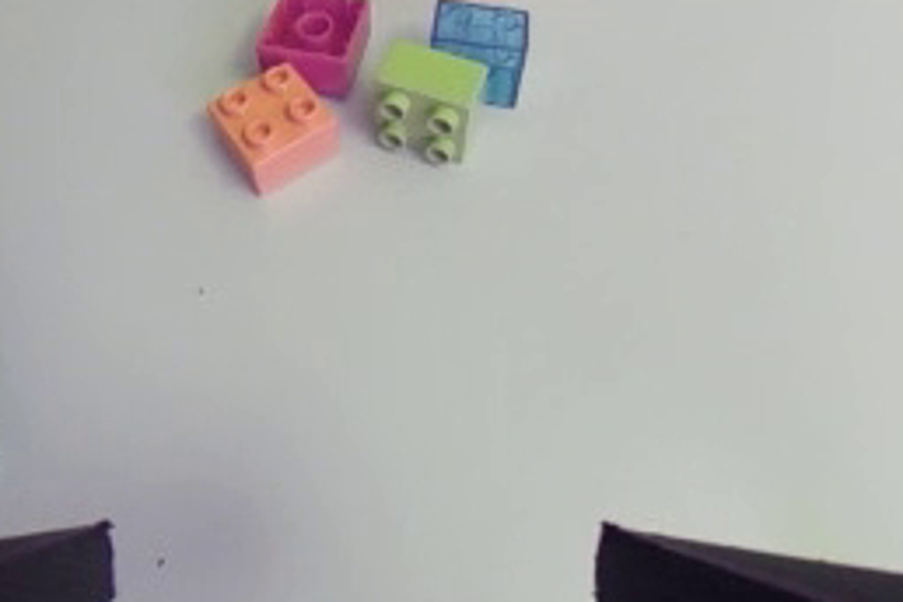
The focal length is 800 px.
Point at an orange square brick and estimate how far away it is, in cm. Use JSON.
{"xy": [274, 120], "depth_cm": 24.5}
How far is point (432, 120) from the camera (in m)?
0.239
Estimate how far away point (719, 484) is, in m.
0.218
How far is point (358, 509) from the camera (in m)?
0.219
